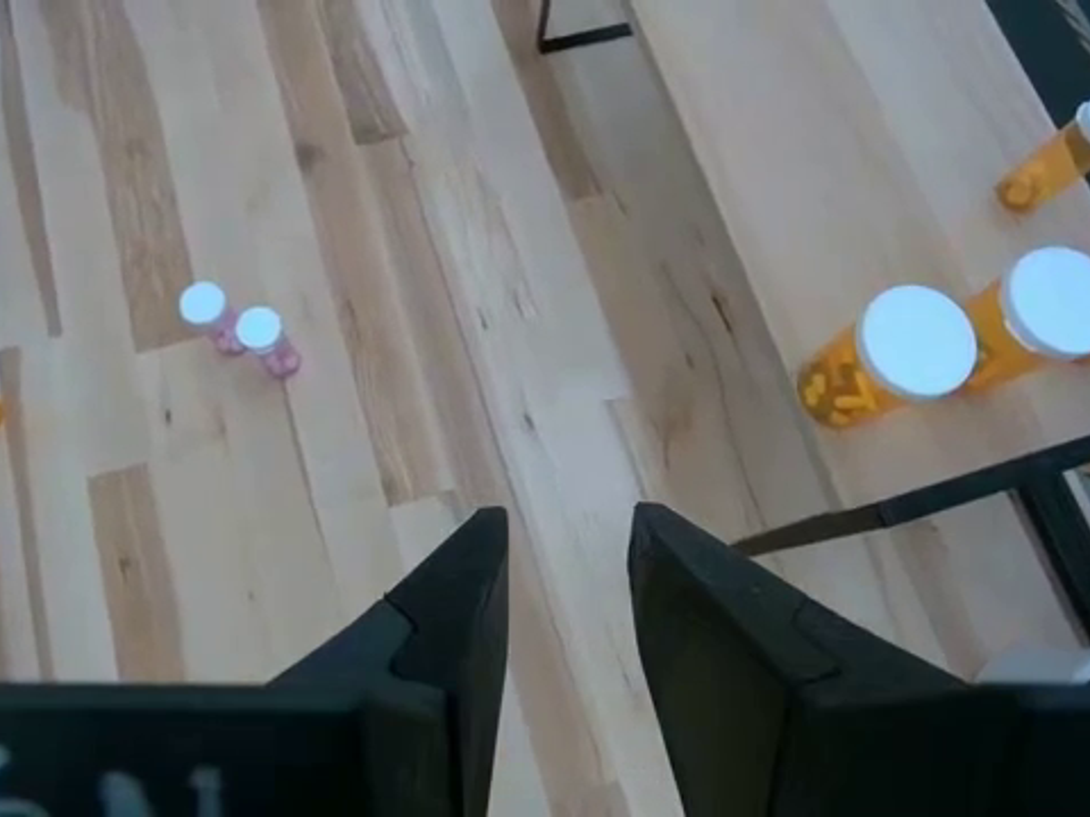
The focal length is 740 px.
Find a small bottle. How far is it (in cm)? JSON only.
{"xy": [898, 361], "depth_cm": 27.8}
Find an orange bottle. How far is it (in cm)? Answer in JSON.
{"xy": [1045, 316], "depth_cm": 28.4}
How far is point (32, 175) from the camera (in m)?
0.515
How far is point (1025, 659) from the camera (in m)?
0.445
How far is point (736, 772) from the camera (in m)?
0.070
